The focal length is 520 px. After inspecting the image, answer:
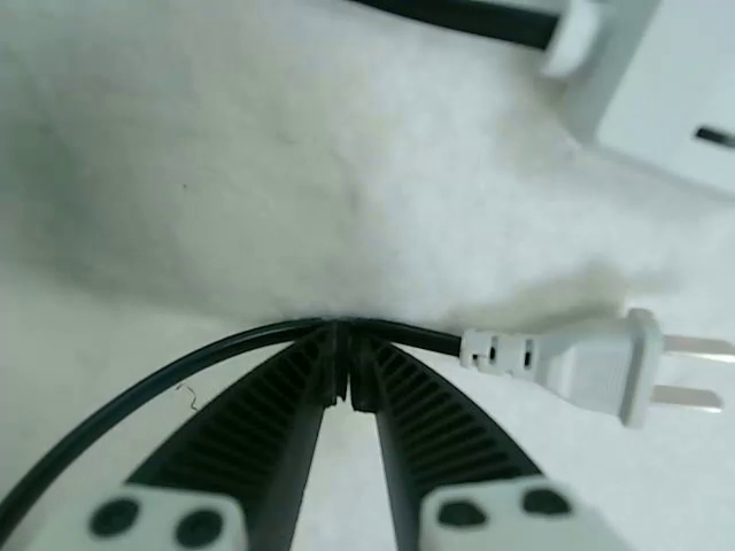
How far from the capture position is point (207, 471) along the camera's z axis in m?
0.086

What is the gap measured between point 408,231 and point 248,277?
0.149 ft

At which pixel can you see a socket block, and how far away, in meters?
(655, 80), 0.099 meters

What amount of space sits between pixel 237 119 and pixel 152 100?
1.9cm

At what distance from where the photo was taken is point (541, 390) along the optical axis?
157mm

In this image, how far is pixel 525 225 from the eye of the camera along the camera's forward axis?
5.22 inches

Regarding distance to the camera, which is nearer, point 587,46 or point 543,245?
point 587,46

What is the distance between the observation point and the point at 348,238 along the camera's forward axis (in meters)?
0.135

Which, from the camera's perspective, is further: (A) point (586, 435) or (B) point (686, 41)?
(A) point (586, 435)

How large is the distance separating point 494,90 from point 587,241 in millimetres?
47

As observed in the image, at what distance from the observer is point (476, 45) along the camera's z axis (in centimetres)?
11.2

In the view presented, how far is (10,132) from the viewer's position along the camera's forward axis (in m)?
0.122

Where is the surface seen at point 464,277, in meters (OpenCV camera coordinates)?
(0.023, 0.000, 0.140)

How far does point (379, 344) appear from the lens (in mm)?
125

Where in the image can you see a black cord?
(173, 372)

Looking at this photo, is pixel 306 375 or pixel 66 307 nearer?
pixel 306 375

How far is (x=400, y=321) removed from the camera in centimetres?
14.8

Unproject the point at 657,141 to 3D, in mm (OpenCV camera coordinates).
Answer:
(56, -27, 104)

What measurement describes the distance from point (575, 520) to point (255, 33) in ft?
0.353
